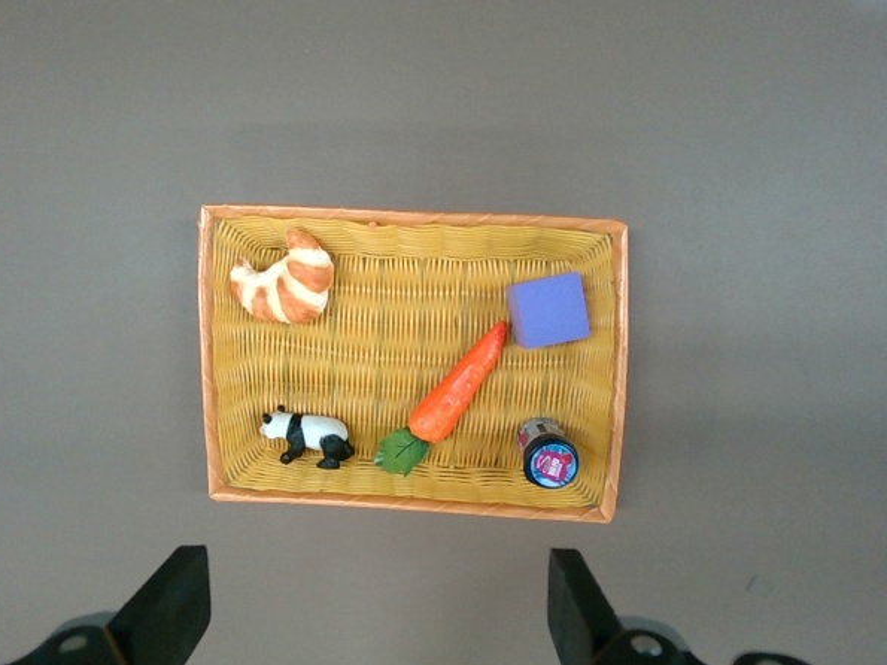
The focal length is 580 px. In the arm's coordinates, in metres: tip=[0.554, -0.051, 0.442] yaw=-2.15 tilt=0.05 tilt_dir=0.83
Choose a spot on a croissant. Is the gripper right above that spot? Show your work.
Croissant: at (285, 291)
Spot straight below the gripper: (425, 390)
Error right in the image: about -0.131 m
Error up in the image: about 0.102 m
Image right, in the arm's axes = (cos(yaw), sin(yaw)) = (cos(-2.15), sin(-2.15)) = (-0.547, -0.837)
Image up, in the arm's axes = (-sin(yaw), cos(yaw)) = (0.837, -0.547)
Move = error right * image right + error up * image up = -0.131 * (-0.547, -0.837) + 0.102 * (0.837, -0.547) = (0.157, 0.054) m
Target = tip + move = (0.554, -0.051) + (0.157, 0.054) = (0.711, 0.003) m
Length of the move = sqrt(0.157^2 + 0.054^2) = 0.166 m
Lined up (within 0.02 m)? 0.166 >= 0.02, so no
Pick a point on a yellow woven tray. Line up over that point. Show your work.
Yellow woven tray: at (418, 291)
Spot straight below the gripper: (425, 390)
Error right in the image: about -0.007 m
Error up in the image: about 0.102 m
Image right, in the arm's axes = (cos(yaw), sin(yaw)) = (cos(-2.15), sin(-2.15)) = (-0.547, -0.837)
Image up, in the arm's axes = (-sin(yaw), cos(yaw)) = (0.837, -0.547)
Move = error right * image right + error up * image up = -0.007 * (-0.547, -0.837) + 0.102 * (0.837, -0.547) = (0.089, -0.050) m
Target = tip + move = (0.554, -0.051) + (0.089, -0.050) = (0.643, -0.101) m
Length of the move = sqrt(0.089^2 + (-0.050)^2) = 0.102 m
Already lined up (within 0.02 m)? 0.102 >= 0.02, so no
